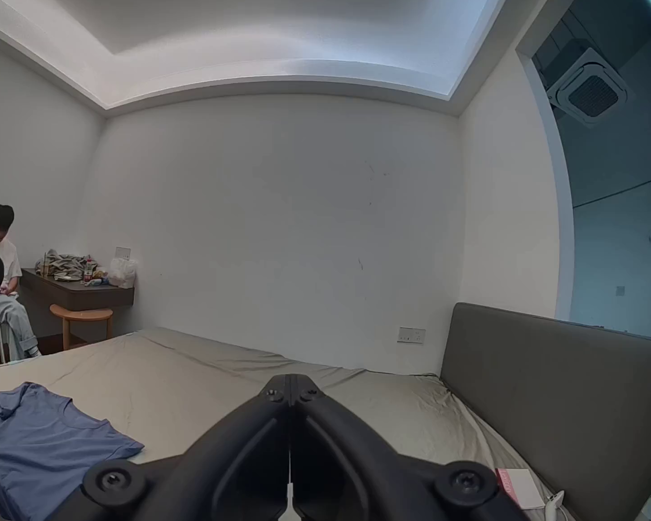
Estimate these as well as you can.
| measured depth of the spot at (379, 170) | 63.7 inches |
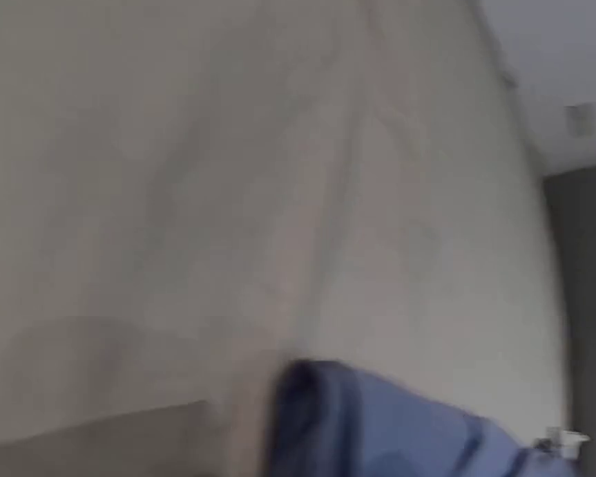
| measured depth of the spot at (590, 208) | 50.7 inches |
